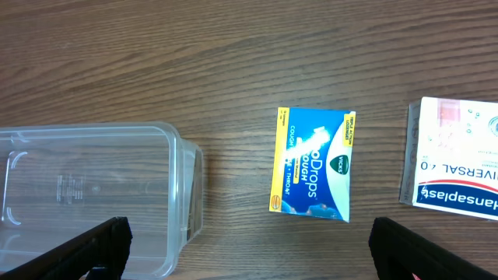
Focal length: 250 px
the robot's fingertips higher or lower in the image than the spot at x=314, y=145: lower
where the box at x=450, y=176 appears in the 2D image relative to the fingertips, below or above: above
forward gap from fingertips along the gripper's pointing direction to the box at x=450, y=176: 12.5 centimeters
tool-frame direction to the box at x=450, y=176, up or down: down
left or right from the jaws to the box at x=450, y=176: right
